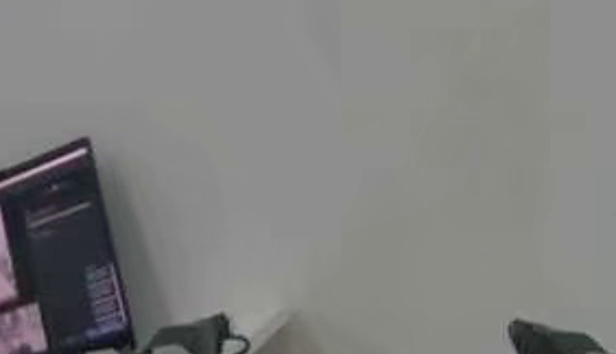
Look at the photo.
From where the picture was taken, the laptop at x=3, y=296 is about 37 in away.
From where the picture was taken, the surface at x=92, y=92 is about 35 in away.
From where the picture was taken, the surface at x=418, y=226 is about 30 in away.
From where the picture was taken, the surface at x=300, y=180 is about 31 in away.
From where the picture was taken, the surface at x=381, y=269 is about 30 in away.
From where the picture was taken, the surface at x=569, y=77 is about 27 in away.
